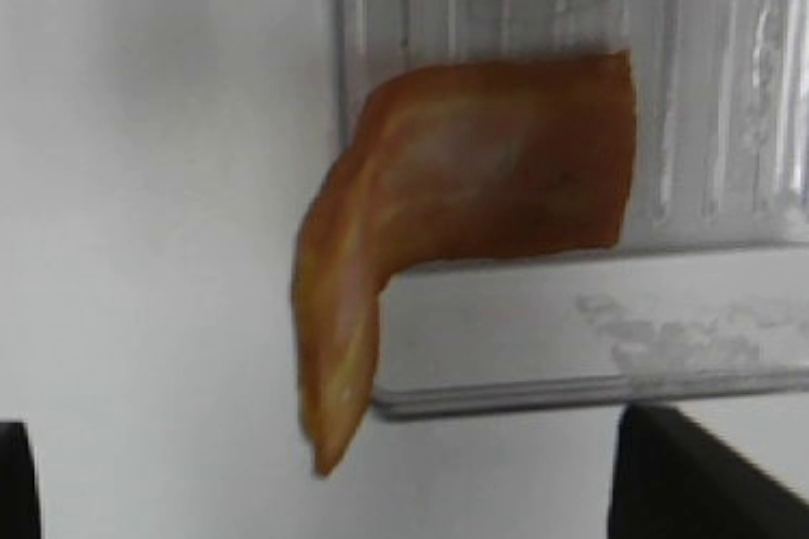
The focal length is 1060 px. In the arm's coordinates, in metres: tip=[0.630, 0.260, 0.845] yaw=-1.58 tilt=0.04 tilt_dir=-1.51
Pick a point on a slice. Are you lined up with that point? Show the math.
Slice: at (482, 160)
Going straight down, the gripper lands at: (303, 341)
Offset right in the image ≈ 0.042 m
Offset up in the image ≈ 0.002 m
Image right, in the arm's axes = (cos(yaw), sin(yaw)) = (cos(-1.58), sin(-1.58)) = (-0.009, -1.000)
Image up, in the arm's axes = (-sin(yaw), cos(yaw)) = (1.000, -0.009)
Move = offset right * image right + offset up * image up = 0.042 * (-0.009, -1.000) + 0.002 * (1.000, -0.009) = (0.002, -0.042) m
Goal = tip + move = (0.630, 0.260) + (0.002, -0.042) = (0.632, 0.218) m
Length of the move = sqrt(0.002^2 + (-0.042)^2) = 0.042 m
Lined up (within 0.02 m)? 0.042 >= 0.02, so no
